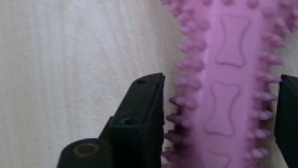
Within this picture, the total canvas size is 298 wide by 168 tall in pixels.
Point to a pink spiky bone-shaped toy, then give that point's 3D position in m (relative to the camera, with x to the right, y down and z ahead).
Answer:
(230, 39), at (0.021, -0.012, 0.076)

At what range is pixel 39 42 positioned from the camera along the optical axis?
130 mm

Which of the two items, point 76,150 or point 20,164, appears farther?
point 20,164

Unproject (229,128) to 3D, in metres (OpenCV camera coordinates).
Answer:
(0.020, 0.011, 0.076)

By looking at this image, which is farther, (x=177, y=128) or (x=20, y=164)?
(x=20, y=164)

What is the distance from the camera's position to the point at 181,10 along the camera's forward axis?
0.275 ft

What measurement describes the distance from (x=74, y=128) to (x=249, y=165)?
75 millimetres

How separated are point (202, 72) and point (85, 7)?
0.068 m

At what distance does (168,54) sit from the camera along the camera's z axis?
12.0cm

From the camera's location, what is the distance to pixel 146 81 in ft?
0.300

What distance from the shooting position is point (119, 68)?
12.4 centimetres

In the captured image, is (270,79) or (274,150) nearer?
(270,79)

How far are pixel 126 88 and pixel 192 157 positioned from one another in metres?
0.052

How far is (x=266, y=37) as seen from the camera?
0.081m

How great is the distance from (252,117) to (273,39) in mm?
22

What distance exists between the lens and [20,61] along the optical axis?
0.432ft

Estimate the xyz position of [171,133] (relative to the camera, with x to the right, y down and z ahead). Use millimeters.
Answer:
(6, 13, 82)

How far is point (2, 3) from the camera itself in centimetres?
13.3
